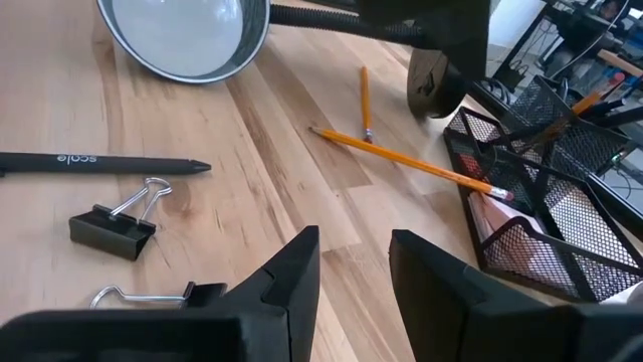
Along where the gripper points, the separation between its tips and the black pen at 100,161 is 8 centimetres.
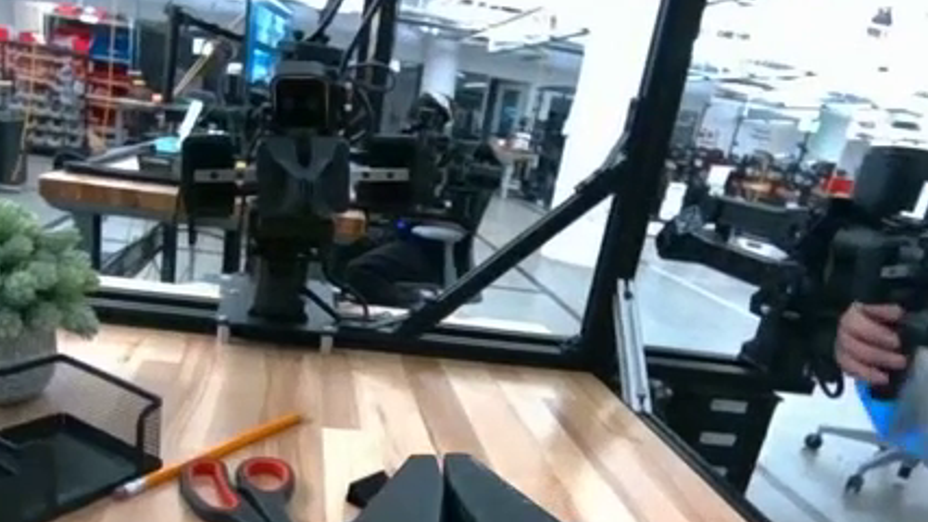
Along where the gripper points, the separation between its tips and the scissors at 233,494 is 29 centimetres.
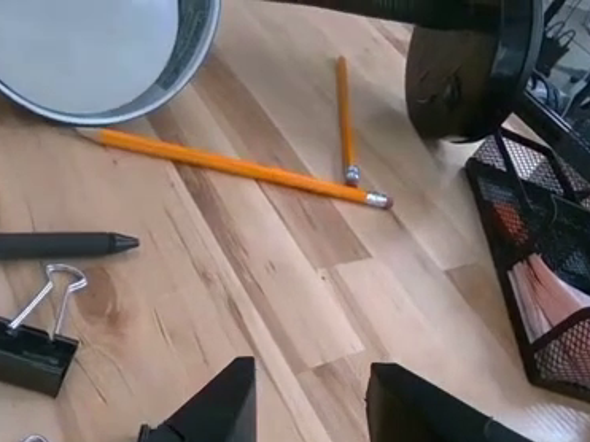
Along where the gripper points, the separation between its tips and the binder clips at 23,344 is 6 centimetres.
